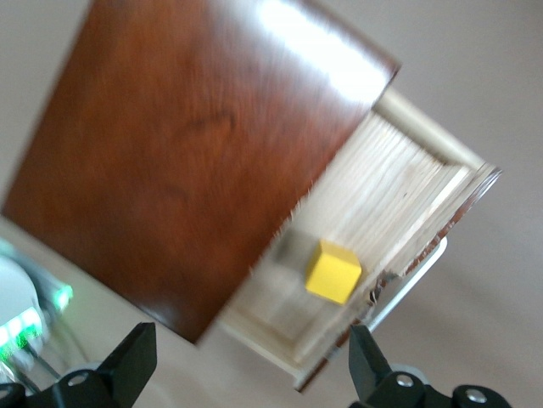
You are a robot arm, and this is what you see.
> so is the drawer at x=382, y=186 left of the tool tip or what
True or false?
false
> Please check if the fingers are aligned to the block within 3.6cm. True or false?
false
> What's the remaining forward stroke to the drawer?
22.7cm
> How close are the fingertips to the box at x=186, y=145, distance-wise?
20.0cm
> From the hand camera, give the drawer's vertical offset from the gripper centerline.
up 6.7cm
